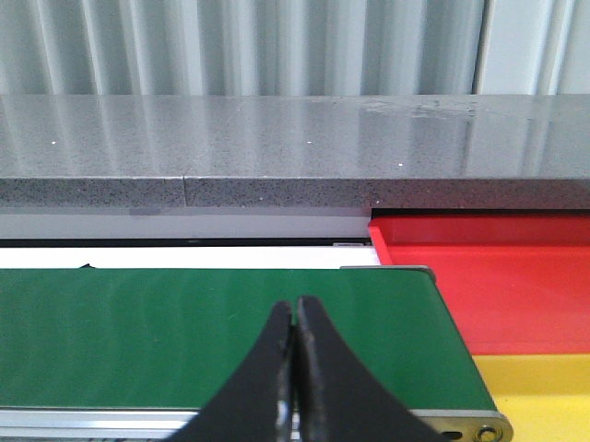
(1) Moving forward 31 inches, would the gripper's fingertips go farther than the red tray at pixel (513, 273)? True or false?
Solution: True.
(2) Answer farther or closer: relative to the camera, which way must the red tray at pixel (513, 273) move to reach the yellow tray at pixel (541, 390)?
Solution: Closer.
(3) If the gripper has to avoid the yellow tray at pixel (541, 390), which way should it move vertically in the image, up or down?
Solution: Up.
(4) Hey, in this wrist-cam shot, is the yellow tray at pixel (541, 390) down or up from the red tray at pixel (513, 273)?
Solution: Down.
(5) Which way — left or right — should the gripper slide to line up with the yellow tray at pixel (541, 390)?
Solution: Right.
